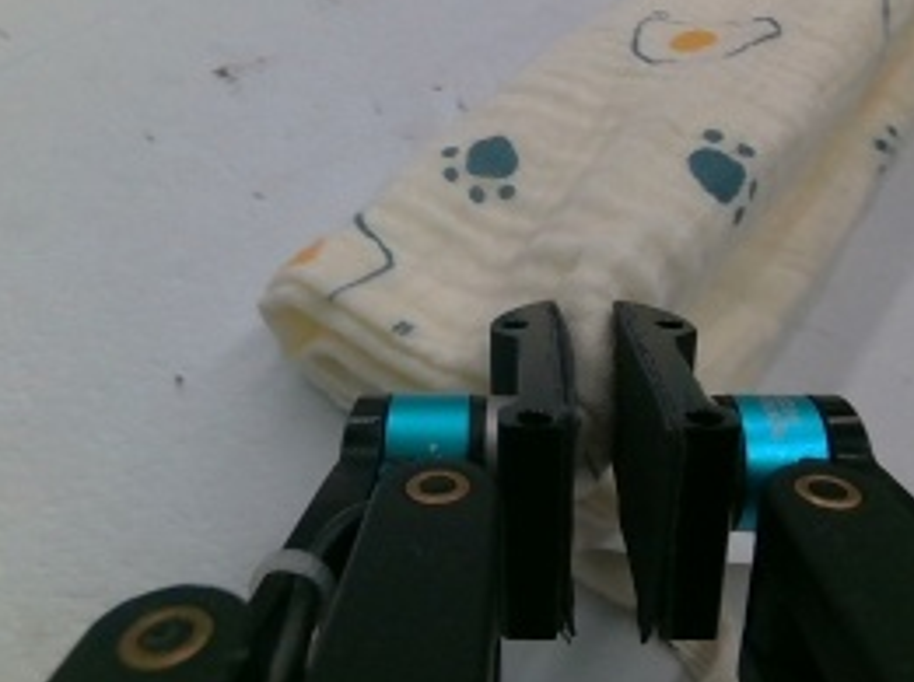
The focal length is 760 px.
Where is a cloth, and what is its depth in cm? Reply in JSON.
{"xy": [656, 176], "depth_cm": 13.2}
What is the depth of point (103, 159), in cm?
16.8
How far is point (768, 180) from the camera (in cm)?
14.6
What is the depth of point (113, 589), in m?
0.12
